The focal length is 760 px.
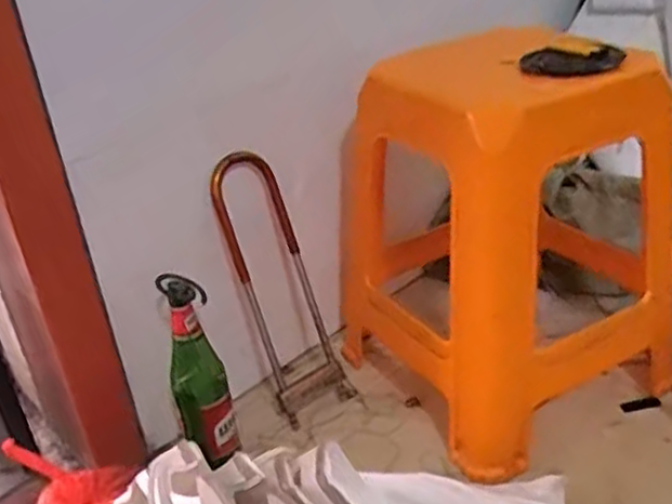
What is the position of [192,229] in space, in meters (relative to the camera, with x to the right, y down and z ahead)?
(-0.217, -0.034, 1.141)

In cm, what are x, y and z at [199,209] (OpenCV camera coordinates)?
(-20.0, -6.3, 110.7)

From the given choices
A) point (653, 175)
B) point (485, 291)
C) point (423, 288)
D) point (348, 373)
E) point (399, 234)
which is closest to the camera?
point (485, 291)

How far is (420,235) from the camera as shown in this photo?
4.001ft

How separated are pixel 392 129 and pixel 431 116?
59 millimetres

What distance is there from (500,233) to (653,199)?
25.9cm

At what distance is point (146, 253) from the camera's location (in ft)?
3.999

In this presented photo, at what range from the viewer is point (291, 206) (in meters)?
1.354

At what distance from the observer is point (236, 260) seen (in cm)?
118.2

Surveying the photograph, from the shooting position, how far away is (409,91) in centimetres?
106.0

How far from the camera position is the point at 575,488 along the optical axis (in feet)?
3.062

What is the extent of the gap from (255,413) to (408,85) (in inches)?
19.77

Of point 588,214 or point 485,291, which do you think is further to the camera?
point 588,214

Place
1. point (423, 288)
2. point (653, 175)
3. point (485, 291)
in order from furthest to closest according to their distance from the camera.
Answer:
point (423, 288) → point (653, 175) → point (485, 291)

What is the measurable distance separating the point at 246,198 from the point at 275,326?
0.908ft

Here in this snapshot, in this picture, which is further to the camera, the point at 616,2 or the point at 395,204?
the point at 616,2

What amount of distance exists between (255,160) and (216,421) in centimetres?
35.0

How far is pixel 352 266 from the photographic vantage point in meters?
1.265

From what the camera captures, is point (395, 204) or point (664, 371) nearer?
point (664, 371)

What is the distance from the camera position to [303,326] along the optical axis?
4.193 feet

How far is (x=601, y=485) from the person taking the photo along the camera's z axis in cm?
94.3

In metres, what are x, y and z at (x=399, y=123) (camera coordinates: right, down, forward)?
(0.089, -0.179, 1.070)

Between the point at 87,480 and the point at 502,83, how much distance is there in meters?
0.778
